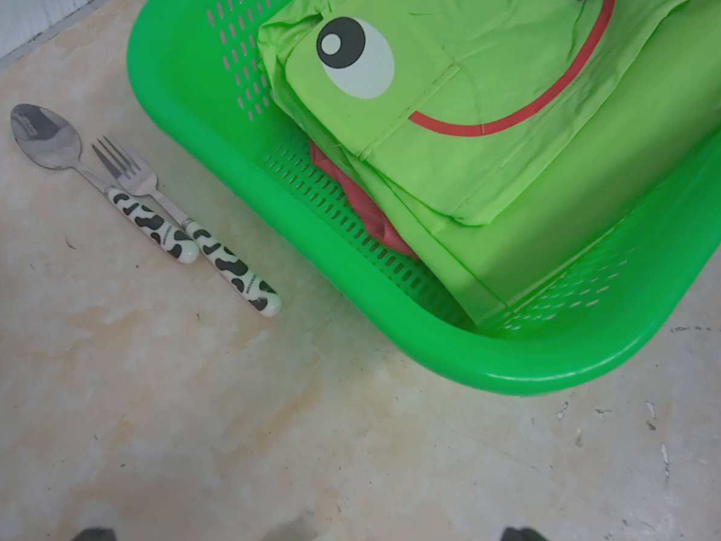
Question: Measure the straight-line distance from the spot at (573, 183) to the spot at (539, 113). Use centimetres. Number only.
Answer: 4.3

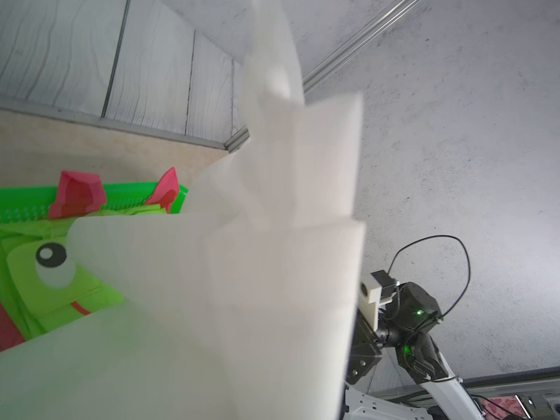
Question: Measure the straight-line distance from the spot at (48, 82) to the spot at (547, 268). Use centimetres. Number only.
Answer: 113.9

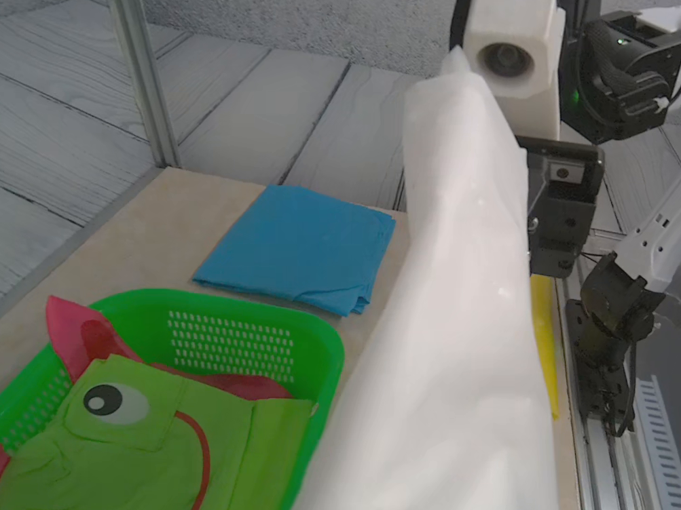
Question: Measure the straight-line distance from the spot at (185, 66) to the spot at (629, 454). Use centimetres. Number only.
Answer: 84.5

